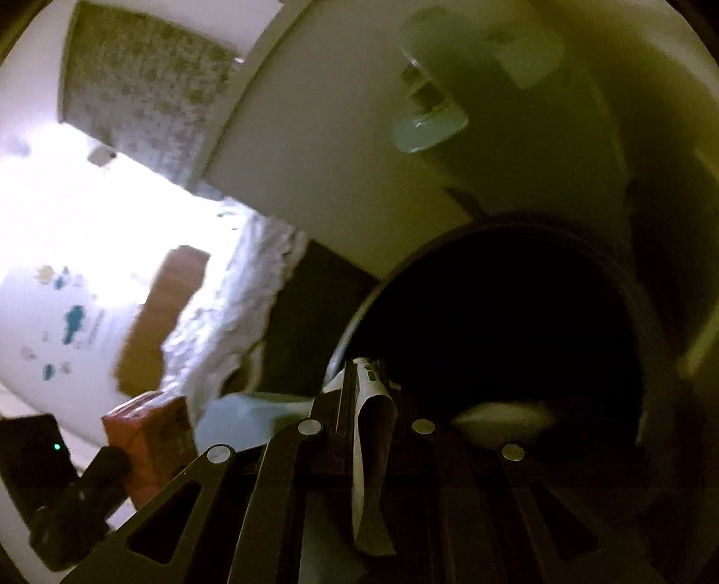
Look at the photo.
- Find the depth of the point at 568,105. Measure in mm. Reply in plain English.
- That's 121 millimetres.
- The point at 332,211 and the point at 134,286: which is further from the camera? Reply in plain English.
- I'd go with the point at 134,286.
- Which has the lower depth value, the point at 177,358 or the point at 315,324? Reply in plain English.
- The point at 315,324 is in front.
- please estimate depth for the point at 301,346
Measure in mm. Reply in plain English.
- 751 millimetres or so.
- what depth is the point at 393,72 at
Measure in mm. Reply in plain English.
- 283 millimetres or so.
- Checking: how far is the point at 393,72 from the point at 301,346 in mm? Reply in plain English.
- 661 millimetres or so.
- Find the distance between the point at 568,105 and the point at 315,324. Measure in mm. Reply in plain English.
- I'd say 759 millimetres.
